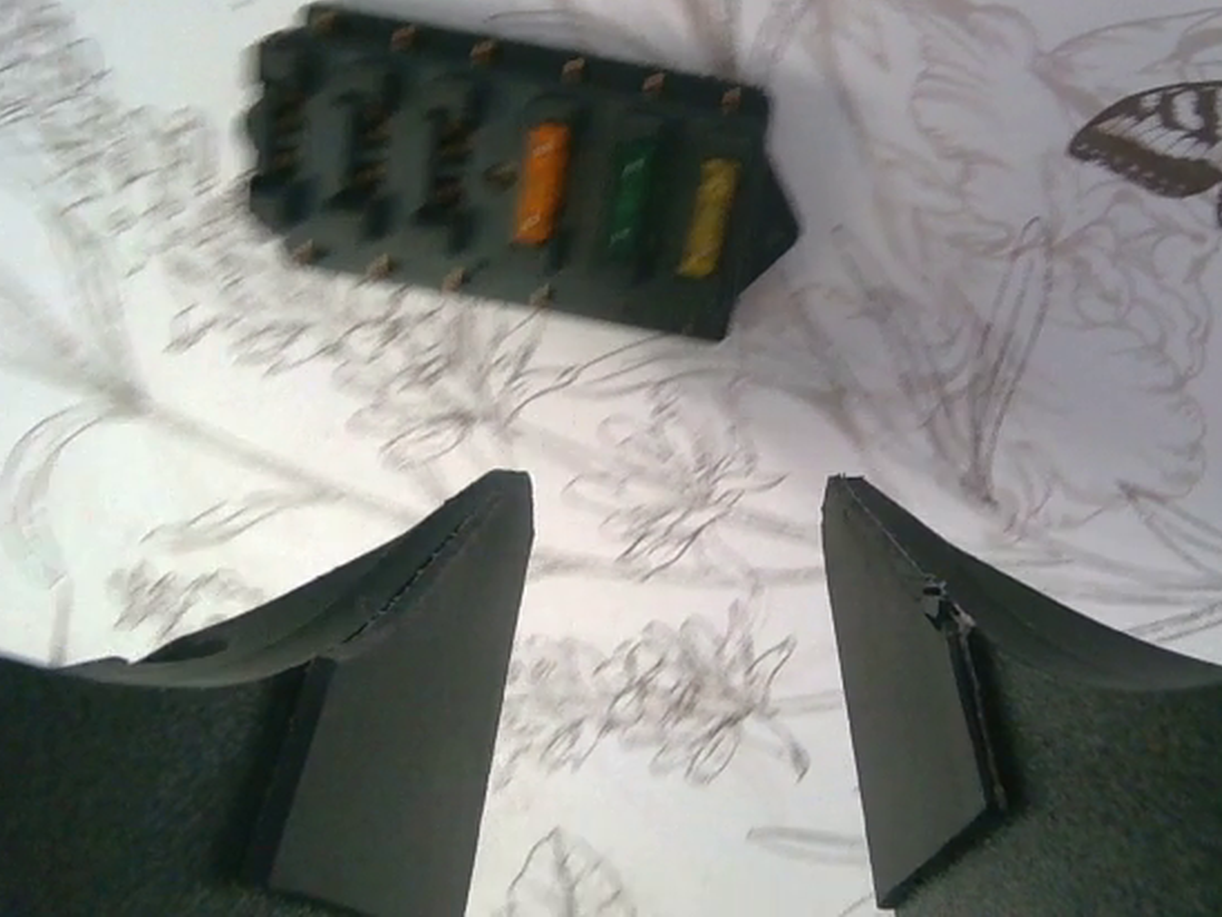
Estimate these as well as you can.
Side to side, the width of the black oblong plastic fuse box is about 5cm.
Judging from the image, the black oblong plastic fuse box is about 11cm long.
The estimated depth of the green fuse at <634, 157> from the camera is 15cm.
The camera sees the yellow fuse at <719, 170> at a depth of 15cm.
